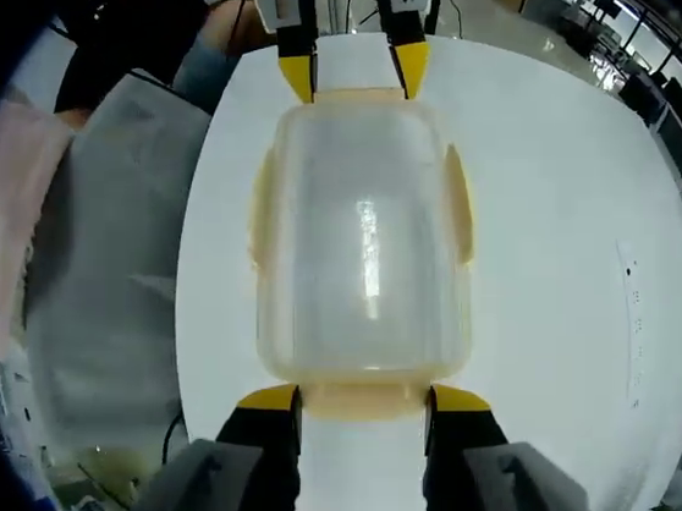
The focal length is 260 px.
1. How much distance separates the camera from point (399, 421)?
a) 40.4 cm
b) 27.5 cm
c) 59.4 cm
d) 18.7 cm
d
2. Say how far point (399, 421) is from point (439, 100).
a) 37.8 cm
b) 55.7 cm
a
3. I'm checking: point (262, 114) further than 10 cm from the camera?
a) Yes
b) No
a
